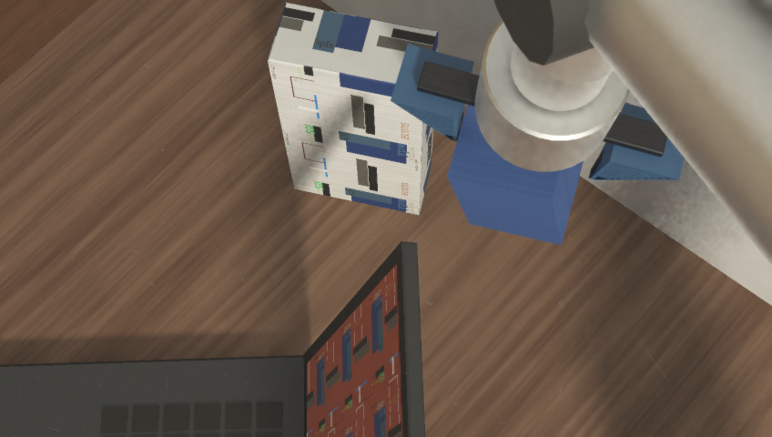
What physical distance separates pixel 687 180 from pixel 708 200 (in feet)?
0.059

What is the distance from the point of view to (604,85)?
19.10 inches

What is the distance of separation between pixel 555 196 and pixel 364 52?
13.0 cm

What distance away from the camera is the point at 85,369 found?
2.383 ft

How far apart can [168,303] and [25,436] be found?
120 millimetres

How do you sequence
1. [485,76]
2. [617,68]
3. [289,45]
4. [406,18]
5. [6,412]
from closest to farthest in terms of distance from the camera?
[617,68], [485,76], [289,45], [6,412], [406,18]

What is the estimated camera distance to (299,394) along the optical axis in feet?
2.356

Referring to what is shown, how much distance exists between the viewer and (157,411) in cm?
71.4

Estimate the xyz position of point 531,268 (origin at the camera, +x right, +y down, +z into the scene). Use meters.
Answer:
(0.095, 0.032, 0.761)

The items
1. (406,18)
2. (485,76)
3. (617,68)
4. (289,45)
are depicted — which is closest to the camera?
(617,68)

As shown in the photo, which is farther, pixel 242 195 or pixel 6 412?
pixel 242 195

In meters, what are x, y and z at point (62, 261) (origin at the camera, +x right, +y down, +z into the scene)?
(-0.213, 0.029, 0.767)

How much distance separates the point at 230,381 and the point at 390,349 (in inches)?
7.75

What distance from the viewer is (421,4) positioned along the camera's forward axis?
74.6 cm

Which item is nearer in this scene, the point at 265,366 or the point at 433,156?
the point at 265,366

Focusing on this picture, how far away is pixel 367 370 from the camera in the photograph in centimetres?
58.9

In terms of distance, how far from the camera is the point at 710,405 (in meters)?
0.724

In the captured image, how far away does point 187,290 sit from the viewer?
758 mm

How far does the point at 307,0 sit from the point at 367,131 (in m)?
0.201

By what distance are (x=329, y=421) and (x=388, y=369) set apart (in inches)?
4.35

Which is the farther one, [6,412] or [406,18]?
[406,18]

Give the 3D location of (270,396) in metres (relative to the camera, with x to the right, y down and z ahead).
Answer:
(-0.071, 0.110, 0.718)

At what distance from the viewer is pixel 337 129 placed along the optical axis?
2.251 ft
